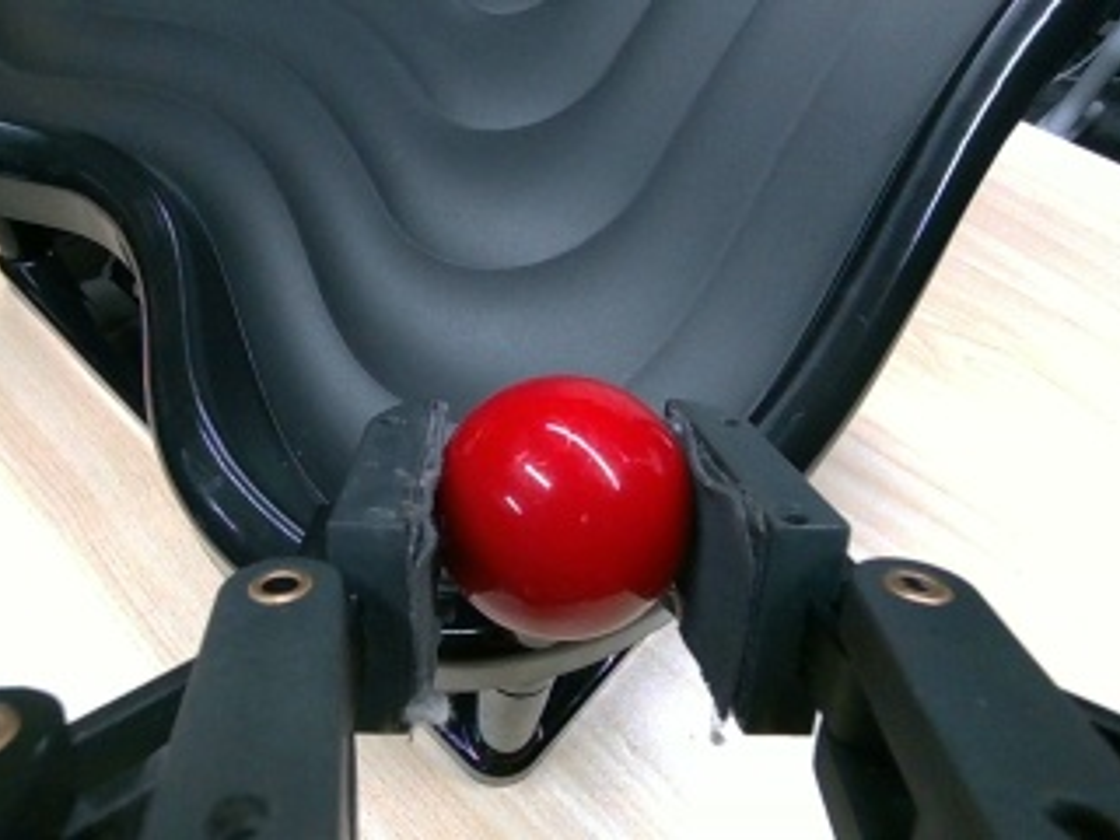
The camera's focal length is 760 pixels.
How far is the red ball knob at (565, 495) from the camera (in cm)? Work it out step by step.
Real span ≈ 3.0 cm
Edges: (565, 379), (565, 638)
Apparent span = 638 - 379 = 259 px
Distance = focal length × real span / apparent span = 760 × 3.0 / 259 = 8.8 cm
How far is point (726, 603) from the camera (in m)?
0.078
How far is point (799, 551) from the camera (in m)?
0.071
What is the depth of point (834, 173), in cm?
13.6
